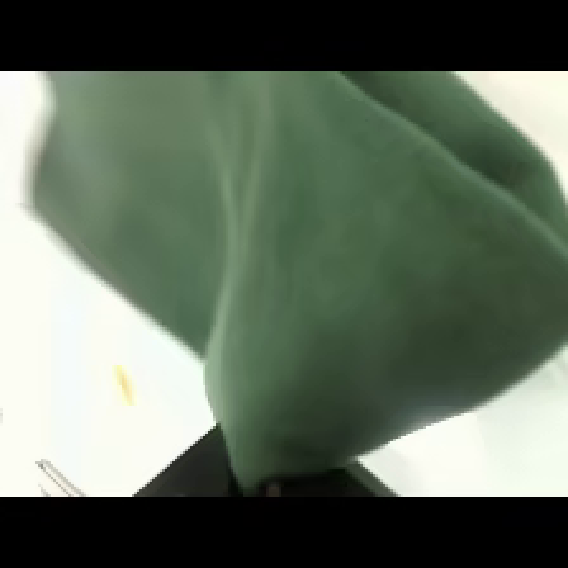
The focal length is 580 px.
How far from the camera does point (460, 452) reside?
0.222 metres

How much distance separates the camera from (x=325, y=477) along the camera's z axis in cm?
13.8

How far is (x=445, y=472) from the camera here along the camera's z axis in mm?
231

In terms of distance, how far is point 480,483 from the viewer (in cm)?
21.9

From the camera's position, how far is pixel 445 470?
0.231 meters

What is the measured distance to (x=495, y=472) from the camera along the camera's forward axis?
8.36 inches

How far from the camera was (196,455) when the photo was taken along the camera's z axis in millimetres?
155

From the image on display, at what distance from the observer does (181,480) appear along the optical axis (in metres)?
0.138
